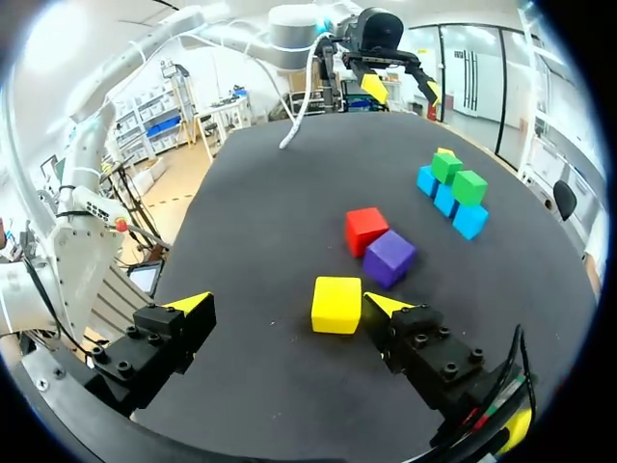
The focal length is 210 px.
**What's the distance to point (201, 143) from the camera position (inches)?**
about 137.3 inches

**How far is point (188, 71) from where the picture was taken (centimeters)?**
about 283.7 centimeters

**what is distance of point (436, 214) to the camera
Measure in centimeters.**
about 20.2 centimeters

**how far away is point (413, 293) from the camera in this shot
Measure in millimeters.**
about 139 millimeters

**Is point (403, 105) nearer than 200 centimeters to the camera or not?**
no

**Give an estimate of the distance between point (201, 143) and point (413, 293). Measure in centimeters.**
about 420.4 centimeters

